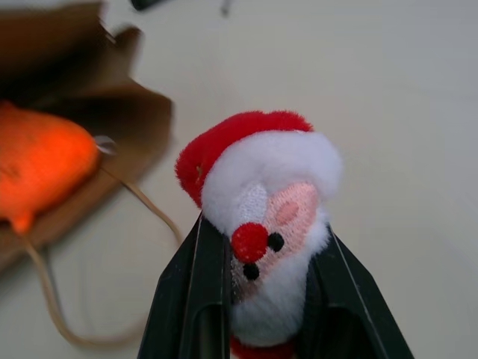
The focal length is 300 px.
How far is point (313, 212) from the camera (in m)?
0.071
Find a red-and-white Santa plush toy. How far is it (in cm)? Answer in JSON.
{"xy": [261, 175], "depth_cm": 7.2}
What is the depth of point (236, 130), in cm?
8.2
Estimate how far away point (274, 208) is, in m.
0.070
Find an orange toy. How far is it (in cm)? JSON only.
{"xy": [48, 153], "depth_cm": 19.6}
